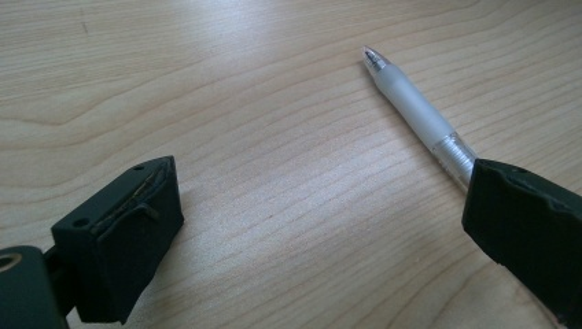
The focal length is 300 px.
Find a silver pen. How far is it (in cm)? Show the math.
Pixel: (433, 129)
Edge pixels: (408, 124), (430, 106)
Apparent size = √((430 - 408)² + (124 - 106)²) = 28 px
Actual size ≈ 1.0 cm
Depth = focal length · actual size / apparent size = 300 · 1.0 / 28 = 10.7 cm
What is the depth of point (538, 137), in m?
0.125
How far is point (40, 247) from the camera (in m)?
0.089
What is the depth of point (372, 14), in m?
0.152
